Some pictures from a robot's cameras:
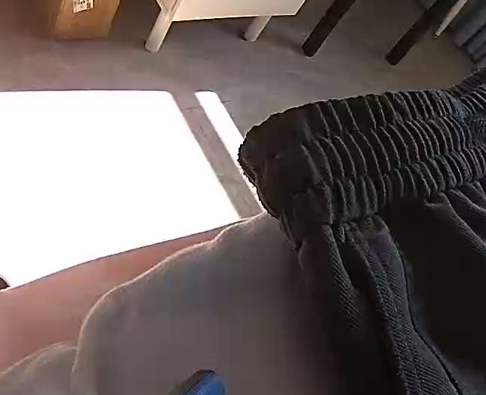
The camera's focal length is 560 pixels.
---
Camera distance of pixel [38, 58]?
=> Approx. 1066 mm.
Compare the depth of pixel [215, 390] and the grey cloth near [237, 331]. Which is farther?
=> The grey cloth near [237, 331].
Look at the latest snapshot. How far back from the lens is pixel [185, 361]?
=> Approx. 183 mm.
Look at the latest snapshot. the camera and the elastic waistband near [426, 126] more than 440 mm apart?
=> No.
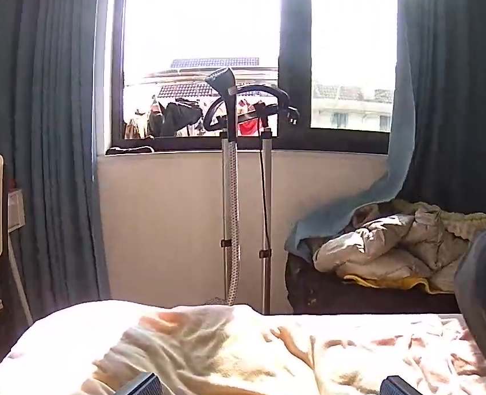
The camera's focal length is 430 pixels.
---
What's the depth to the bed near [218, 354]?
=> Approx. 527 mm.
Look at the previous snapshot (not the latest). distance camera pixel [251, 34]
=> Approx. 1352 mm.
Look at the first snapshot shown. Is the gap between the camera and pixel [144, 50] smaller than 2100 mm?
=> Yes.
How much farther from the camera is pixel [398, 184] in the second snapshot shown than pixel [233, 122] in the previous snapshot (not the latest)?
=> 422 mm.
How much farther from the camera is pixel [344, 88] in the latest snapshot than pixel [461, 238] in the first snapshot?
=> 1703 mm.
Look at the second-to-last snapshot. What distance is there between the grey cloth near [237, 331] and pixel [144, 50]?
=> Approx. 1096 mm.
